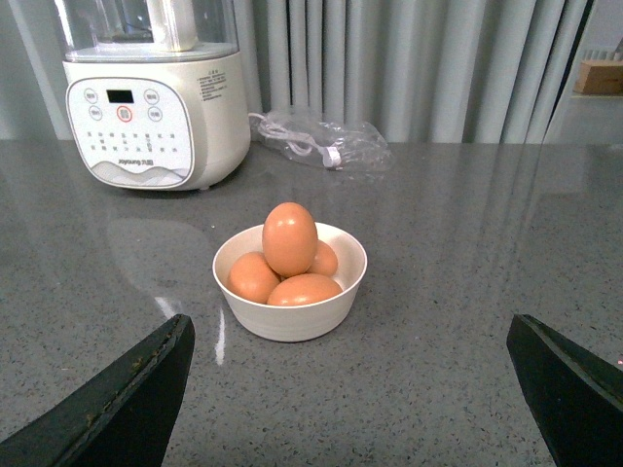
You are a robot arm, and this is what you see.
How far must you still advance to be level with the egg at (289, 236)? Tell me briefly. Approx. 17.3 centimeters.
How far must you still advance to be level with the white blender-type appliance at (151, 117)? Tell me briefly. Approx. 37.6 centimeters.
How far must you still advance to be level with the bowl at (290, 315)? Tell me briefly. Approx. 12.5 centimeters.
Which way should I jog the tool to line it up with the bowl at (290, 315), left or right? Answer in a sentence. The answer is left.
What side-to-side motion aligns the claw with the white blender-type appliance at (151, 117)? Tell me briefly. Roughly 19.4 centimeters left for the white blender-type appliance at (151, 117).
